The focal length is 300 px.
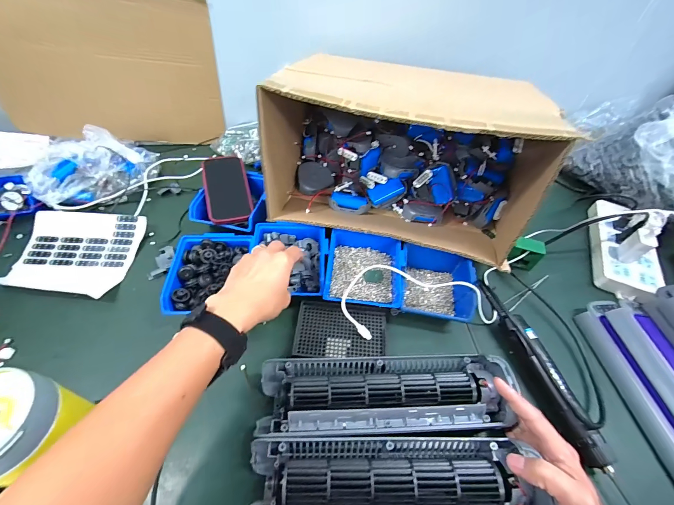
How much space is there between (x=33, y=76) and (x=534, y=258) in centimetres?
106.3

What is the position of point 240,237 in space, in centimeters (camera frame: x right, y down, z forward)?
(-16.0, -2.5, 50.3)

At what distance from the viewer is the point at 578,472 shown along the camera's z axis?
1.016ft

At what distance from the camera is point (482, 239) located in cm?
56.8

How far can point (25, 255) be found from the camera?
539 mm

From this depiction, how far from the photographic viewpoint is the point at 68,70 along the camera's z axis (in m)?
0.642

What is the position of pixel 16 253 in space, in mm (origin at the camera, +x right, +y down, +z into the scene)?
(-573, 2, 546)

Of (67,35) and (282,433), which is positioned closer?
(282,433)

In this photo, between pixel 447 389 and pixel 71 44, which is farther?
pixel 71 44

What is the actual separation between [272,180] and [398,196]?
0.243 meters

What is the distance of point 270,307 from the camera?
13.87 inches

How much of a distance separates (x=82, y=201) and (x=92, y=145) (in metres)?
0.112

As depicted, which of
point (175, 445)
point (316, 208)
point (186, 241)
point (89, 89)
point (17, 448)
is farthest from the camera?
point (89, 89)

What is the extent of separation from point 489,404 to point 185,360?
35.0cm

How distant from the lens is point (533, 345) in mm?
451

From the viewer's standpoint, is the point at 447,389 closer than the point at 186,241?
Yes

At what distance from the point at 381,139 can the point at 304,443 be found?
0.543m

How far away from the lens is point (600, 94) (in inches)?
54.48

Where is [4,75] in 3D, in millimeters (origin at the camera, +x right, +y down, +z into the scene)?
(-673, -359, 618)

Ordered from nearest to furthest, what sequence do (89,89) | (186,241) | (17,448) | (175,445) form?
(17,448) → (175,445) → (186,241) → (89,89)

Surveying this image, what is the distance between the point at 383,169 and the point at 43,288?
0.605m

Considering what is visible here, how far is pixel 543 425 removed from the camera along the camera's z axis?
33.0 centimetres

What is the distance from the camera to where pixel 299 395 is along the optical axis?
1.180 ft
